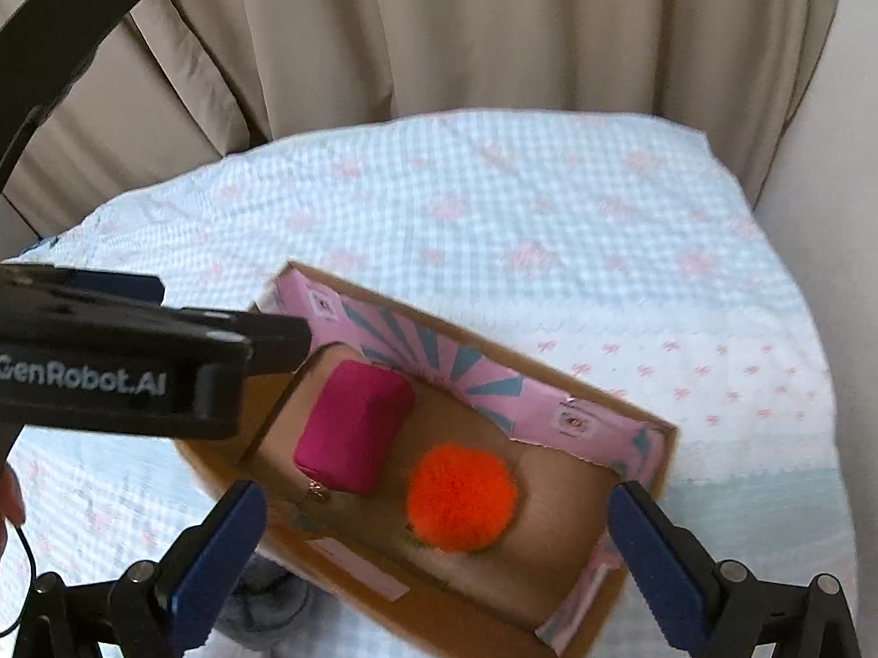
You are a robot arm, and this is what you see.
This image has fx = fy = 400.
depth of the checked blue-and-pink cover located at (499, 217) ~0.412m
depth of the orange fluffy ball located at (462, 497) ~0.227m
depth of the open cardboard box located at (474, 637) ~0.183m
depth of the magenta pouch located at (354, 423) ~0.275m
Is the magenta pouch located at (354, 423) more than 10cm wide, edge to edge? No
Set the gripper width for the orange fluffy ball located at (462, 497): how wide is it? ~0.070m
